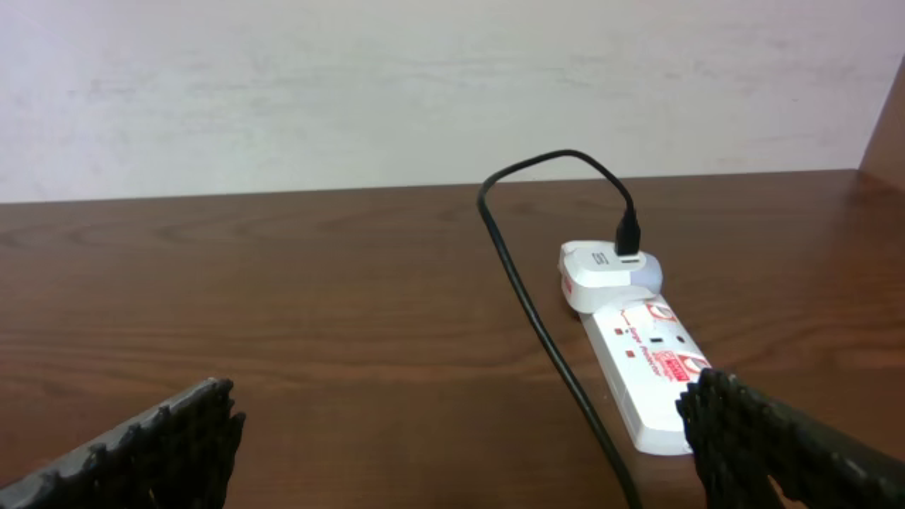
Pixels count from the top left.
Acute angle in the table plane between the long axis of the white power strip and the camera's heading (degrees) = 7
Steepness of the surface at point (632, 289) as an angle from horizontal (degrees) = 70
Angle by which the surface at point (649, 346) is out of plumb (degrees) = 83
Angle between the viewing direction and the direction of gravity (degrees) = 59
